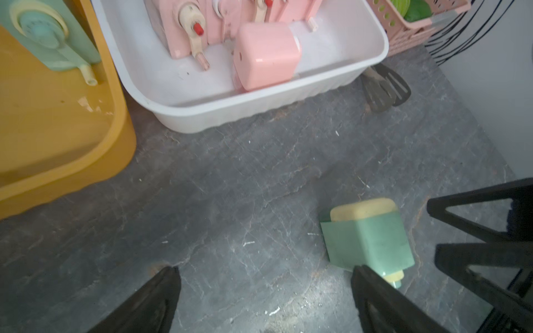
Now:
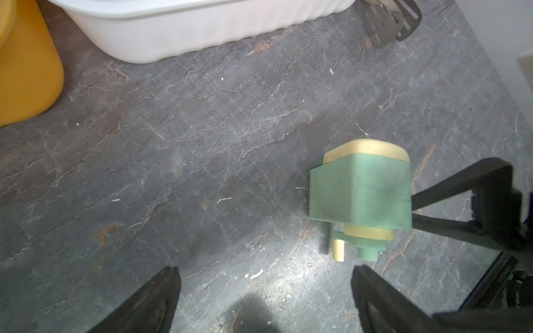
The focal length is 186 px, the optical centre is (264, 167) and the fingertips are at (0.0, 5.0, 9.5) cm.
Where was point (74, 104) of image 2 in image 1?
[138, 164]
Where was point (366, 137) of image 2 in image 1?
[367, 193]
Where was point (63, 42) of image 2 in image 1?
[134, 117]
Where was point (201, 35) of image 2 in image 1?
[237, 115]
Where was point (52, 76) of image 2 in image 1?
[130, 147]
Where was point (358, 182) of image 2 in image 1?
[367, 243]
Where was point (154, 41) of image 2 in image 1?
[205, 122]
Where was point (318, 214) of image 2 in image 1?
[339, 264]
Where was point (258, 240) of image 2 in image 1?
[276, 280]
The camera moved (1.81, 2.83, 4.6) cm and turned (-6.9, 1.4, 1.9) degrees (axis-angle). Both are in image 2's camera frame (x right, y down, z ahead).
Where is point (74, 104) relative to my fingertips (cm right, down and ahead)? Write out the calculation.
In image 1: (138, 164)
Lens distortion: small
With the camera's turn undone = (138, 164) rotated by (6.9, -1.4, -1.9) degrees = (130, 146)
Disparity in x = 130 - 74 = 56 px
Pixels from centre = 130 - 264 = -134 px
Depth = (focal length * move right - pixels from centre * move ahead) / disparity = (186 * 1.81 - (-134) * 4.6) / 56 = (336.66 - (-616.4)) / 56 = 953.06 / 56 = 17.0 cm
Right of the camera: about -17.4 cm
Down from the camera: about -5.5 cm
From the fingertips = (right, down, depth) - fingertips = (-17.4, -5.5, 17.0) - (0.0, 5.0, 9.5) = (-17.4, -10.5, 7.5) cm
Between the fingers? no
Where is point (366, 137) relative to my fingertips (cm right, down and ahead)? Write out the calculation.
In image 1: (367, 193)
Lens distortion: small, but non-square pixels can throw off triangulation
Estimated depth: about 24.2 cm
Right of the camera: about 13.3 cm
Down from the camera: about -3.7 cm
From the fingertips = (right, down, depth) - fingertips = (13.3, -3.7, 24.2) - (0.0, 5.0, 9.5) = (13.3, -8.7, 14.7) cm
Between the fingers? no
